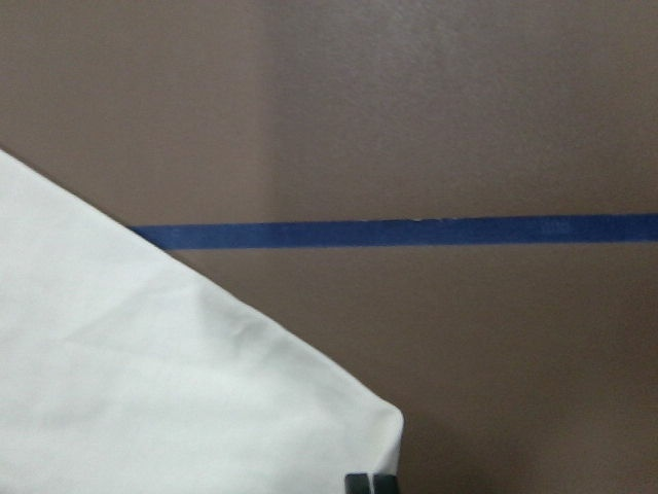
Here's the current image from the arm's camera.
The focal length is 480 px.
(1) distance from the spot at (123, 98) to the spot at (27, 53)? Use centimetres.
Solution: 4.8 centimetres
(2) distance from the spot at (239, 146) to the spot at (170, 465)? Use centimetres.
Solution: 13.1 centimetres
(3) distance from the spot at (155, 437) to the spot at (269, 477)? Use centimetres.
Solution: 4.9 centimetres
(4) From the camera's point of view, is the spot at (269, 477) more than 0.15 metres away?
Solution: yes
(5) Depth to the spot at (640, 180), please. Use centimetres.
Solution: 16.9 centimetres
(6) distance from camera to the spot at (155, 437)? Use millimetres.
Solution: 191 millimetres
